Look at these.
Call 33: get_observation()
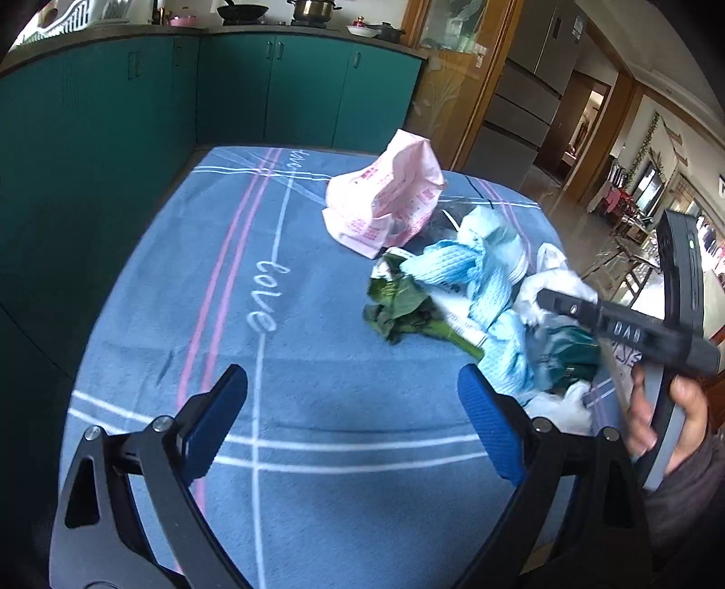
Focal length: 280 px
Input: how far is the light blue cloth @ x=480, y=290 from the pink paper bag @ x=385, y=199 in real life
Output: 117 mm
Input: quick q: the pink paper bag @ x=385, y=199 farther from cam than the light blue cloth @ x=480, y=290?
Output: yes
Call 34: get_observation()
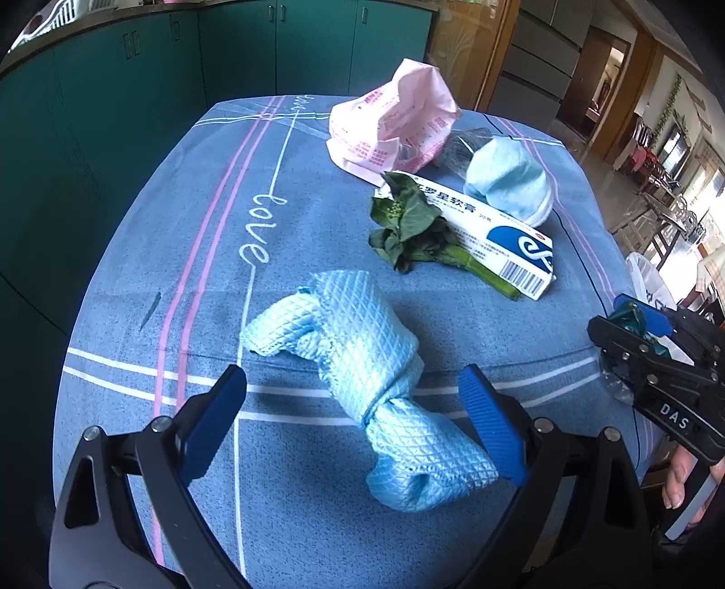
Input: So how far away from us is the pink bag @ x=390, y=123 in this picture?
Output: 191 mm
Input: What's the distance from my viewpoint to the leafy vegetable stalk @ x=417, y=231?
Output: 150 mm
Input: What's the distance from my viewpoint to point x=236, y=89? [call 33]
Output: 1154 mm
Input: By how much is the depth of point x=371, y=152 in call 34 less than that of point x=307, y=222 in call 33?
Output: 74 mm
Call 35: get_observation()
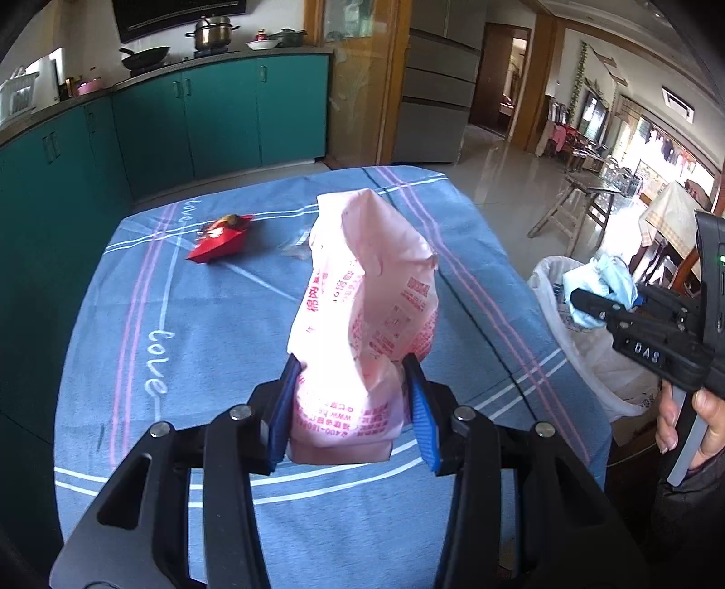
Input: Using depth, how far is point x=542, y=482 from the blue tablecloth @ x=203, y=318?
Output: 261 mm
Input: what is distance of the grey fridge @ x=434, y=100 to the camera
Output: 1484 mm
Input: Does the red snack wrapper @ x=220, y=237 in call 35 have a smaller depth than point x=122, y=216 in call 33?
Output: yes
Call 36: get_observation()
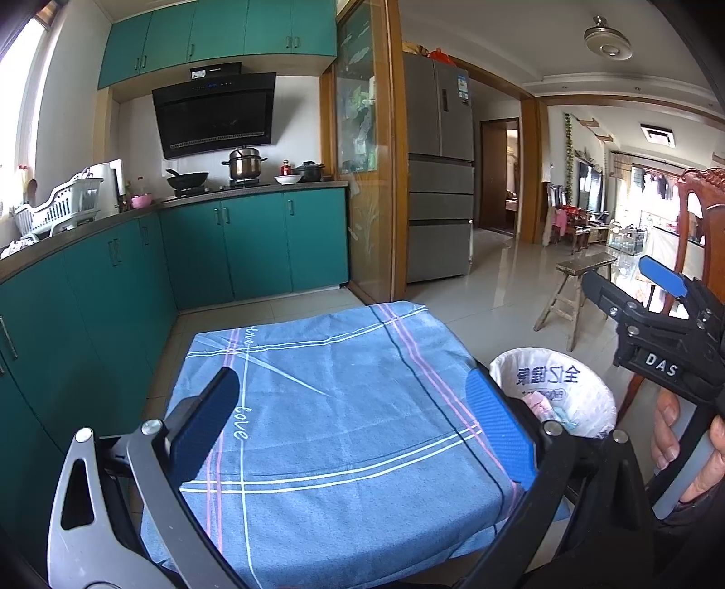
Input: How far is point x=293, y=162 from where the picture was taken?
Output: 2102 mm
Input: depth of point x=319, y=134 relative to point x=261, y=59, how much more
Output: 694 mm
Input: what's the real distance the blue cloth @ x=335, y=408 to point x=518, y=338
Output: 1384 mm
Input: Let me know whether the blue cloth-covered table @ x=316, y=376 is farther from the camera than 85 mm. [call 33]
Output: yes
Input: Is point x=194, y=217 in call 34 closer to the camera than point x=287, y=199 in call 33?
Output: yes
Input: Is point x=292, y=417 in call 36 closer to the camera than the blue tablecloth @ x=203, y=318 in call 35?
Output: no
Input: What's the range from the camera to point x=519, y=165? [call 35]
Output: 2397 mm
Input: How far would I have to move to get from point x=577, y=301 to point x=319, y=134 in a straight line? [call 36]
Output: 2254 mm
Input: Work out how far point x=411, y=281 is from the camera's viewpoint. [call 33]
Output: 184 mm
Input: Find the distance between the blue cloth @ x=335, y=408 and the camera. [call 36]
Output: 392 mm
